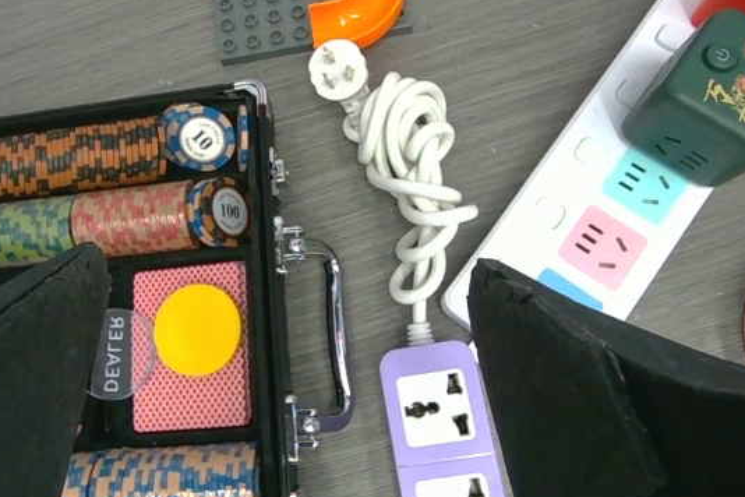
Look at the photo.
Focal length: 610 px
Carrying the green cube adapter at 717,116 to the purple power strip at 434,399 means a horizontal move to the left in the frame.
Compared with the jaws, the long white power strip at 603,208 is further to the right in the image.
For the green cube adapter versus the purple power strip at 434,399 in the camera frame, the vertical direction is up.
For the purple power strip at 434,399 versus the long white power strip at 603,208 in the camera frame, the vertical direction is down.
